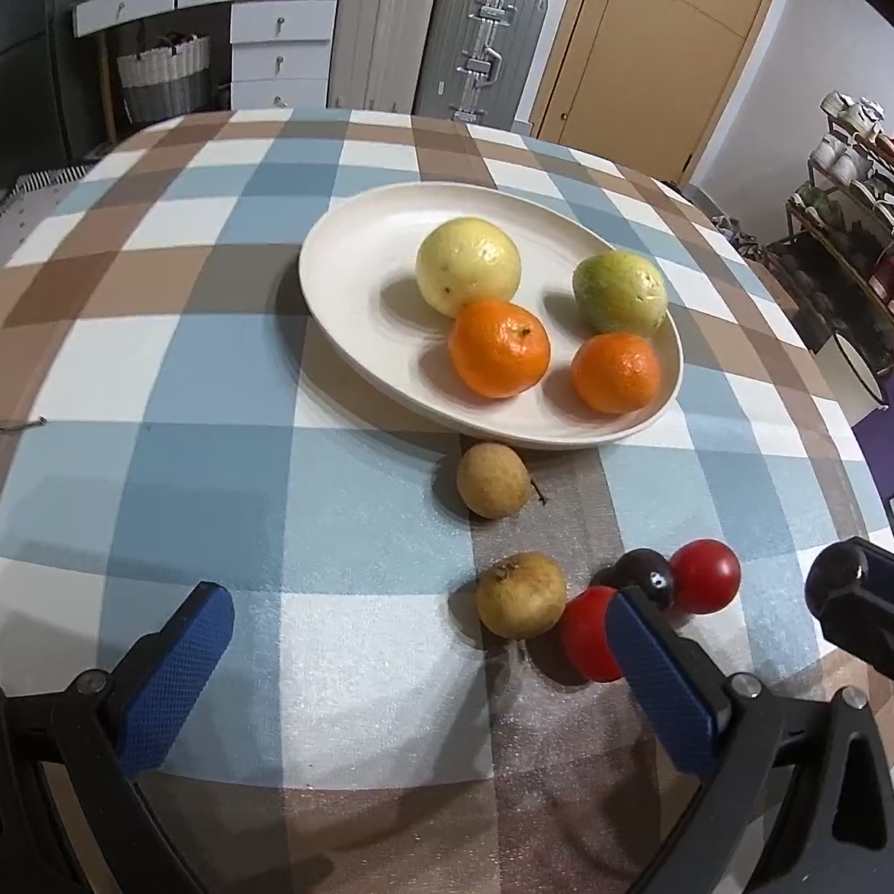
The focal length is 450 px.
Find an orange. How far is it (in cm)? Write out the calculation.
Location: (501, 350)
Edges: (480, 300), (517, 393)
Size in pixels = √((517 − 480)² + (393 − 300)²) = 100 px
Real size ≈ 4.0 cm
Depth = focal length × real size / size in pixels = 450 × 4.0 / 100 = 18.0 cm
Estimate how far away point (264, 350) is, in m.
0.188
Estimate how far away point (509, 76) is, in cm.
116.2
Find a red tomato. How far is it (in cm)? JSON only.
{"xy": [708, 571], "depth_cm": 13.7}
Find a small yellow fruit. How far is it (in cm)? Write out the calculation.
Location: (493, 482)
Edges: (474, 445), (509, 514)
Size in pixels = √((509 − 474)² + (514 − 445)²) = 77 px
Real size ≈ 2.6 cm
Depth = focal length × real size / size in pixels = 450 × 2.6 / 77 = 15.2 cm
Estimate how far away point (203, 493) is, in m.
0.149
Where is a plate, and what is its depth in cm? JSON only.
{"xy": [359, 287], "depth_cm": 21.1}
